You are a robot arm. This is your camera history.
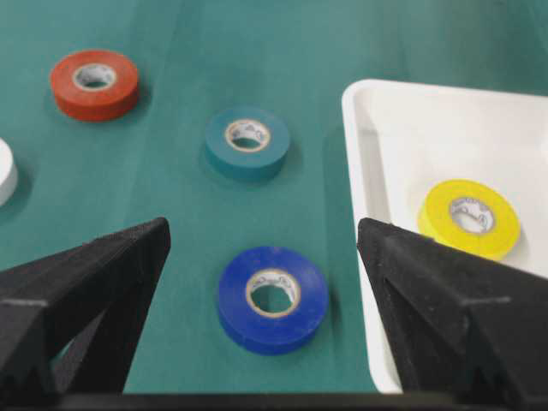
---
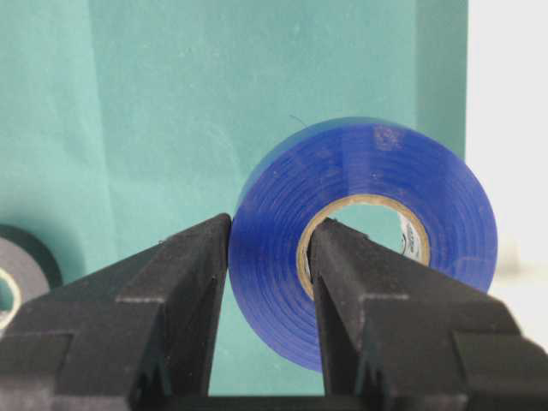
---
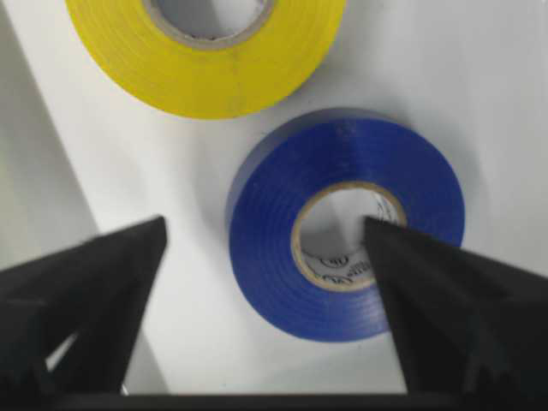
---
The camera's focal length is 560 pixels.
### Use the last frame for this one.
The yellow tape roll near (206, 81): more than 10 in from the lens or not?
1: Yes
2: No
2: No

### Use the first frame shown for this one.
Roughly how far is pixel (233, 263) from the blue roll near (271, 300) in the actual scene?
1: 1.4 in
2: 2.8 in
1: 1.4 in

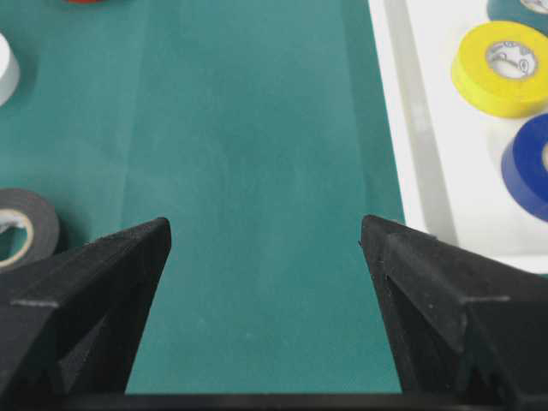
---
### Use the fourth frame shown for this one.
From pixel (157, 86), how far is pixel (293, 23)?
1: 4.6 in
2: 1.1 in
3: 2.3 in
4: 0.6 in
1: 4.6 in

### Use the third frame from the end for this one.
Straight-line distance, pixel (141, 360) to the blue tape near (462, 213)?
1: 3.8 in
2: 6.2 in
1: 3.8 in

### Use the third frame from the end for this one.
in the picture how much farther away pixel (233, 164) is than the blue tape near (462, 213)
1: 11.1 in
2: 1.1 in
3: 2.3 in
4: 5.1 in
4: 5.1 in

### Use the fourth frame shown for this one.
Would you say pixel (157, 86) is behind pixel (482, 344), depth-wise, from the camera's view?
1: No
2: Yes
2: Yes

